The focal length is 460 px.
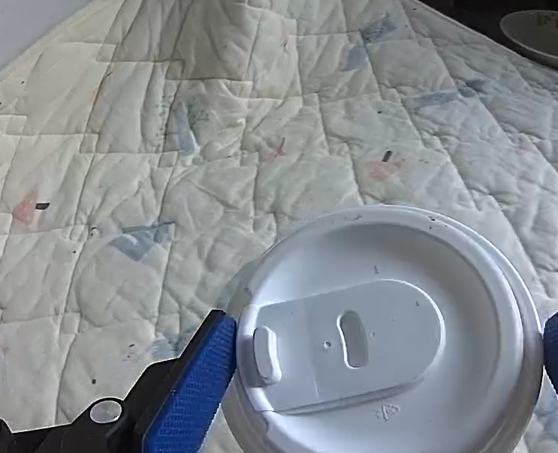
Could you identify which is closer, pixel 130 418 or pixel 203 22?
pixel 130 418

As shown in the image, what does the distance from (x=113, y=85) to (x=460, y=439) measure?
383 millimetres

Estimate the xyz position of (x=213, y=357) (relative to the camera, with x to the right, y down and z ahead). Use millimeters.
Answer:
(-17, 31, 108)

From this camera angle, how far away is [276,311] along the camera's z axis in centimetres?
12.1

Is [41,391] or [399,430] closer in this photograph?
[399,430]

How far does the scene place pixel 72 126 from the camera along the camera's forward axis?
36.8 cm

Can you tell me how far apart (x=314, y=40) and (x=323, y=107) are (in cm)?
8.3

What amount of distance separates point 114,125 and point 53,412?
23.8 centimetres

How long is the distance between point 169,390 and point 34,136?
1.102ft

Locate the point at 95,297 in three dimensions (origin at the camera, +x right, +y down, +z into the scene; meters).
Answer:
(-0.124, 0.047, 0.291)

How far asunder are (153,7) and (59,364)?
0.998 feet

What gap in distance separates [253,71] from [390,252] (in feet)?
1.017

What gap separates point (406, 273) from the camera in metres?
0.120

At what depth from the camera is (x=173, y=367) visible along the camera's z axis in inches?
3.83

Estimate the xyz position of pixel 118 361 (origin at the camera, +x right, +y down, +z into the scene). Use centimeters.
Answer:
(-9.7, 7.8, 25.3)

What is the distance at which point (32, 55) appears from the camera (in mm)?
323

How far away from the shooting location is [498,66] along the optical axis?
16.05 inches

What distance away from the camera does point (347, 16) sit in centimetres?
44.9

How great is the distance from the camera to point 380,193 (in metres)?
0.318

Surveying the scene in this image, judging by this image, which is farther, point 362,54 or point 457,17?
point 457,17

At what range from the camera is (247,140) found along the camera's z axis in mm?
395

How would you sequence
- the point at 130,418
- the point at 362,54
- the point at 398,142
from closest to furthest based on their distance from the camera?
the point at 130,418 → the point at 398,142 → the point at 362,54

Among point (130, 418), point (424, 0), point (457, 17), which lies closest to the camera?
point (130, 418)
